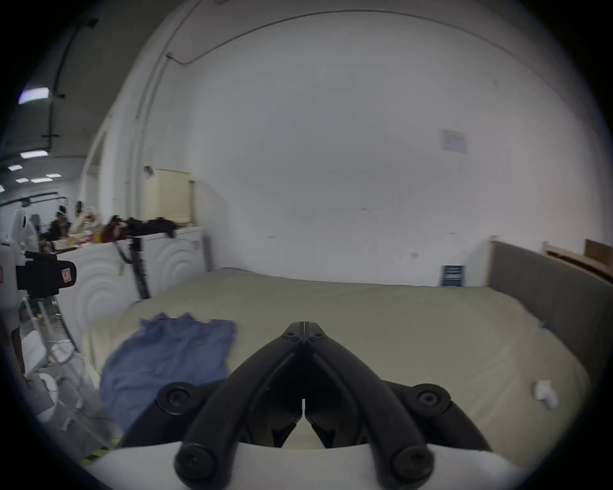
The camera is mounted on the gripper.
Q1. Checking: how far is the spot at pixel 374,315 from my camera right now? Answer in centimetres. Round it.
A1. ~72 centimetres

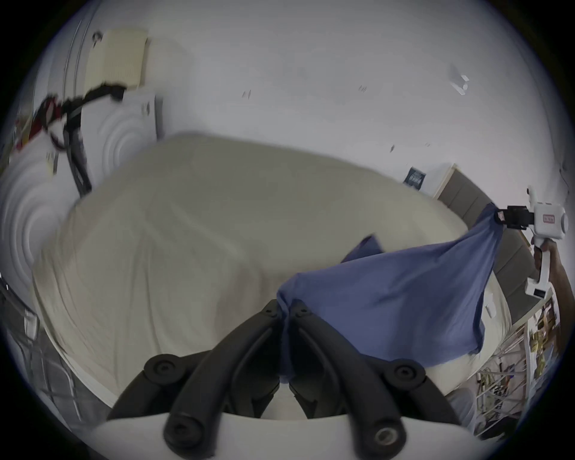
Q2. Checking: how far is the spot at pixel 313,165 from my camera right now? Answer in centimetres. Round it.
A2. ~74 centimetres

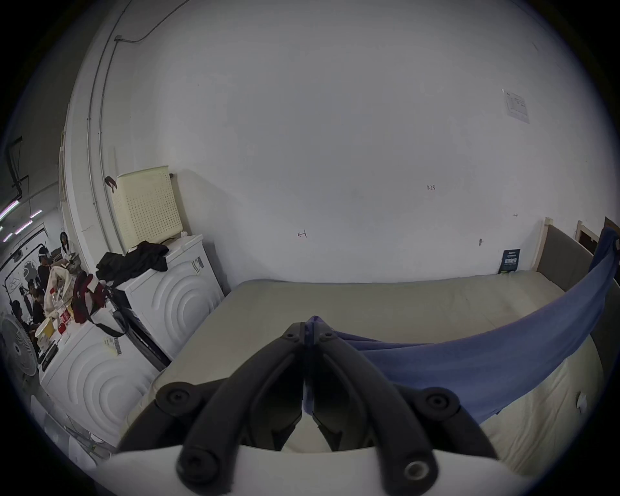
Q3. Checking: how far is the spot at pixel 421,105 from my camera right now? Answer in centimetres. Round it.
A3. ~53 centimetres

